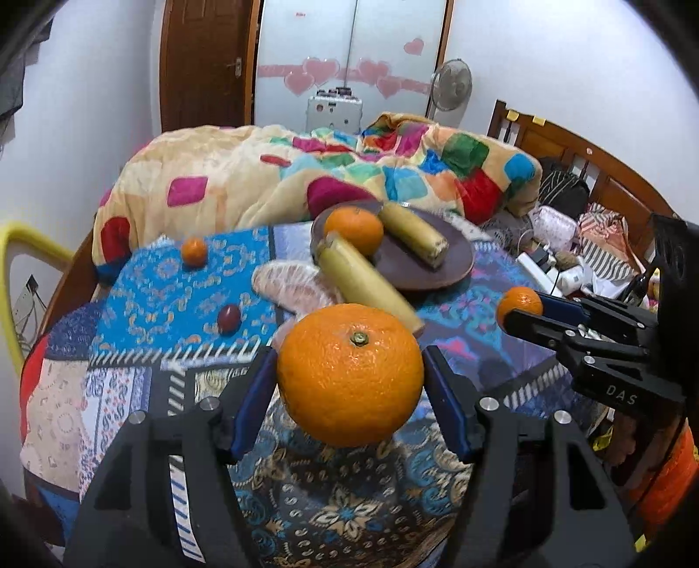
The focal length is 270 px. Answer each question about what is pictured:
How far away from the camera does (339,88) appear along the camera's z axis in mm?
1505

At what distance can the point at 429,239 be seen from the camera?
28.2cm

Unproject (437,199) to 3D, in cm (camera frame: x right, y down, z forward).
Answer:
(21.0, -20.0, 61.0)

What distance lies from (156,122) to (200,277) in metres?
2.73

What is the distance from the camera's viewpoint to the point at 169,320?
20.7 centimetres

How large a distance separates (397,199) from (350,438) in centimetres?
58.8

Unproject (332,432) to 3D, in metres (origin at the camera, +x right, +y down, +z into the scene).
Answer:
(-0.007, 0.055, 0.086)

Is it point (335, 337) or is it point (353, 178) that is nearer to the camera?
point (335, 337)

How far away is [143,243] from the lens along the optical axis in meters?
0.46

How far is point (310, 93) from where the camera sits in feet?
5.39

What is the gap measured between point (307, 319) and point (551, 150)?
5.263 feet

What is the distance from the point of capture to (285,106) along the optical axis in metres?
1.66

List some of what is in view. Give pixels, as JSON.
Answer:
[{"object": "wooden headboard", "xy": [563, 140]}]

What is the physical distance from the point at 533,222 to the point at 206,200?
41.13 inches

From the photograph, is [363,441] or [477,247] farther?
[477,247]

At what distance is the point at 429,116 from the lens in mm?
1787

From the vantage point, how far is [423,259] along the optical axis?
30.1cm

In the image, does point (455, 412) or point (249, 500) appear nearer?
point (455, 412)
